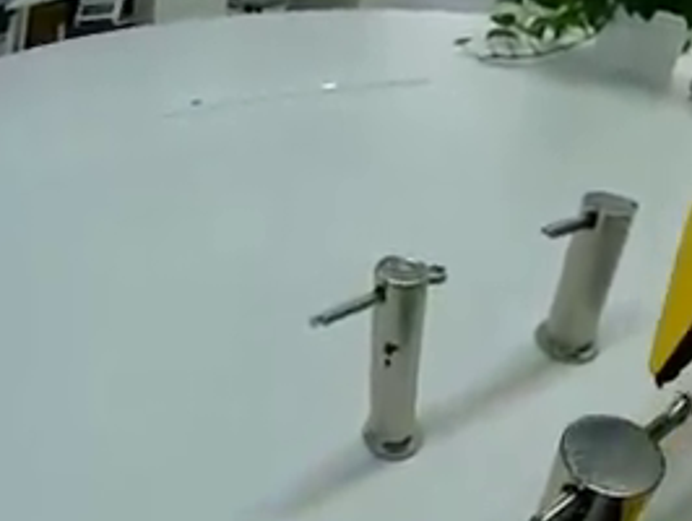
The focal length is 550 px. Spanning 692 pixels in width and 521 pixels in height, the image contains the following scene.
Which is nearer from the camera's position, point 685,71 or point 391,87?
point 391,87

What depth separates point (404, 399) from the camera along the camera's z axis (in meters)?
0.152

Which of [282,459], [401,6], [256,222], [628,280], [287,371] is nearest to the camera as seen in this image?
[282,459]

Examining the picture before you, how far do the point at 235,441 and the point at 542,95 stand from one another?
0.535 m

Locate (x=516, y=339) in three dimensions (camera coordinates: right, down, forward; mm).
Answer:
(67, 32, 209)

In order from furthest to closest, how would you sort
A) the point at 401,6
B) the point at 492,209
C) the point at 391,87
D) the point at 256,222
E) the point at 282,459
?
the point at 401,6 > the point at 391,87 > the point at 492,209 > the point at 256,222 > the point at 282,459

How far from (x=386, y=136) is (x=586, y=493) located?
1.149ft

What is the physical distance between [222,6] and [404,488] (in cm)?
291.6

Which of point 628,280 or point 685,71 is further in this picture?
point 685,71

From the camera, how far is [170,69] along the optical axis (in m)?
0.592

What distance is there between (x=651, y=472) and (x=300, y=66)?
0.589 metres

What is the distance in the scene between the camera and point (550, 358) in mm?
199

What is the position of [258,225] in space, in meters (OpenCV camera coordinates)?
(-0.046, -0.018, 0.284)

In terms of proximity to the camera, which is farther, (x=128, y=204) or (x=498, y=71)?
(x=498, y=71)

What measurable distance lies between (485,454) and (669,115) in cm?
59.9

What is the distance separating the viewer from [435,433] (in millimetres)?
169

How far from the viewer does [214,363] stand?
0.198 metres

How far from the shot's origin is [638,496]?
0.077m

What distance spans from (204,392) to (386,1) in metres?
3.244

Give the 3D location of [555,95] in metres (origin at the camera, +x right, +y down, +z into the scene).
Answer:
(0.230, -0.195, 0.583)

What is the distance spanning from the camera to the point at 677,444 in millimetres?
157

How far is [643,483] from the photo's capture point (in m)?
0.078

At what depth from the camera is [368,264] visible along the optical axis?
255 mm
